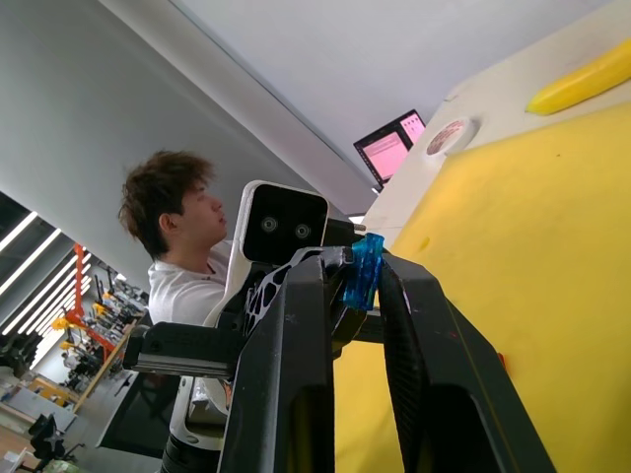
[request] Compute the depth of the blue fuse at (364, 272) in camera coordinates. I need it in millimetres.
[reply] approx. 100mm
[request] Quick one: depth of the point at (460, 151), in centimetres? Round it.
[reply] approx. 60cm
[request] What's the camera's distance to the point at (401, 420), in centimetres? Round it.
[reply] approx. 7cm
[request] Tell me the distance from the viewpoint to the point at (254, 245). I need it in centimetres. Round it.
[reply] approx. 21cm
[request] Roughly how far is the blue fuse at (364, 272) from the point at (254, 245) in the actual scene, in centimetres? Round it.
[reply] approx. 12cm
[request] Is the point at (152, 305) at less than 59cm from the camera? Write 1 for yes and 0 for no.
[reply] 0
